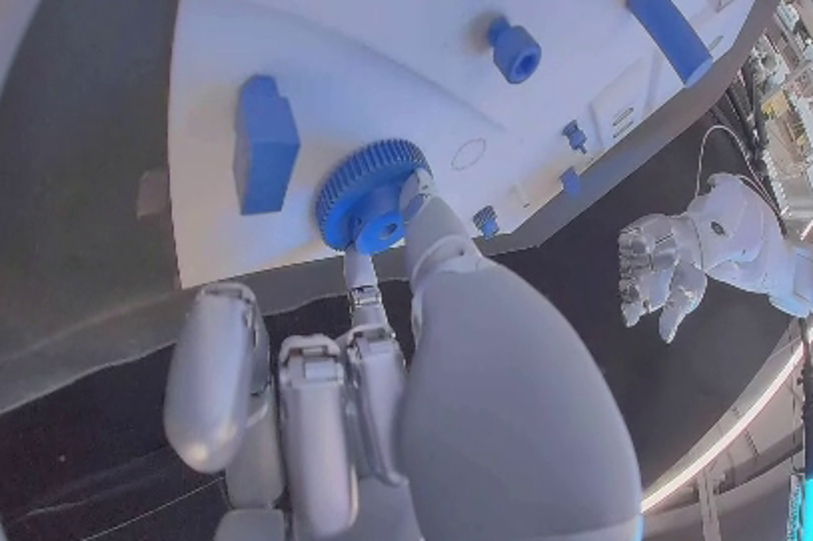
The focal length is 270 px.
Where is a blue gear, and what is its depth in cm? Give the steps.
Position in the image: (356, 202)
Edges: (345, 248), (392, 141)
Apparent size = √((392 - 345)² + (248 - 141)²) = 117 px
Physical size ≈ 5.0 cm
Distance = focal length · physical size / apparent size = 270 · 5.0 / 117 = 11.5 cm
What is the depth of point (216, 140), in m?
0.061
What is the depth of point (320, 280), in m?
0.193
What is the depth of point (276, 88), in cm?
5.7
